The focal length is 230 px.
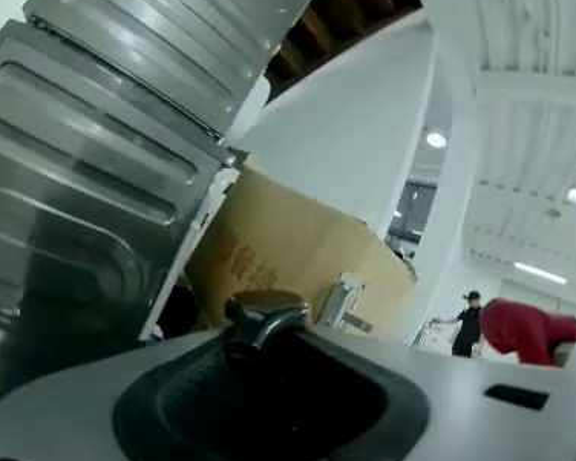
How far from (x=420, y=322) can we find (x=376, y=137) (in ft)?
4.149

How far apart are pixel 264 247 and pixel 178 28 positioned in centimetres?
51.4

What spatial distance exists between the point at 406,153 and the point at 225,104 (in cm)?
97.0

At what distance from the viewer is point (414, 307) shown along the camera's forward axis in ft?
5.033

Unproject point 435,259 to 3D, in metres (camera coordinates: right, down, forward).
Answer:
(1.077, 0.219, 1.555)

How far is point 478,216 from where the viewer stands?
349.8 centimetres

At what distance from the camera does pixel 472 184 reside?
1.574 m

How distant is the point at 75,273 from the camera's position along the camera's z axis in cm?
32.4

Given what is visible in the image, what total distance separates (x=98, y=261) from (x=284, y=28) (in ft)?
2.249

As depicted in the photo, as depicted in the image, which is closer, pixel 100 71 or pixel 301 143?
pixel 100 71

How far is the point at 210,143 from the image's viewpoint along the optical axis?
44.3cm

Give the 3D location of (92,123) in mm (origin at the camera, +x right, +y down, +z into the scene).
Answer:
(-320, -176, 280)

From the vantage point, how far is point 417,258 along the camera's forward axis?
1.636m

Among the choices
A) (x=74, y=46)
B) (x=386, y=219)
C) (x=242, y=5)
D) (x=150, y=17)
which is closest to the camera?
(x=74, y=46)

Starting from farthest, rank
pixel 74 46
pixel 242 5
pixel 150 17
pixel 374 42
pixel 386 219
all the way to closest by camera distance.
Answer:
pixel 374 42
pixel 386 219
pixel 242 5
pixel 150 17
pixel 74 46

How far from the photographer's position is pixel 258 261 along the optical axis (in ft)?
1.851

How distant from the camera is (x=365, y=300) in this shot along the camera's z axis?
55.7cm

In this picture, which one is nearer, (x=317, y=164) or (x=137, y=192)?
(x=137, y=192)

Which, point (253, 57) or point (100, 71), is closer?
point (100, 71)

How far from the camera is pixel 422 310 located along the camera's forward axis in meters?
1.496

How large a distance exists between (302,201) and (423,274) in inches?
57.14

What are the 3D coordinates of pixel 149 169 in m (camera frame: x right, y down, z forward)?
(-0.255, -0.112, 0.373)

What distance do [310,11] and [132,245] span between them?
177.1 centimetres
